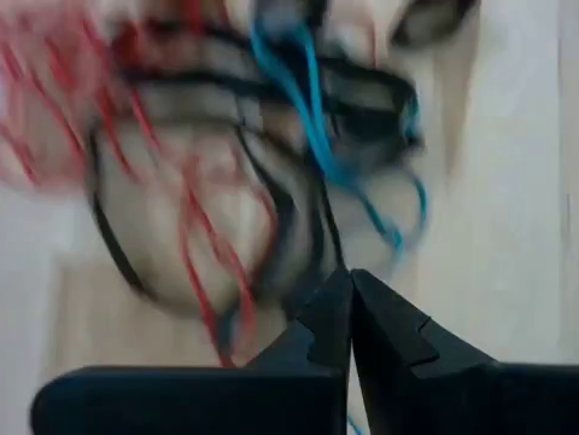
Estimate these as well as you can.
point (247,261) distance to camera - 19.4cm.
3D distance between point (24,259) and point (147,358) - 7.2cm.
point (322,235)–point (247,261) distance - 3.9cm.
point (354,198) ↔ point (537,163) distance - 11.4cm.
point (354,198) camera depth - 20.4cm.
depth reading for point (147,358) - 18.7cm.
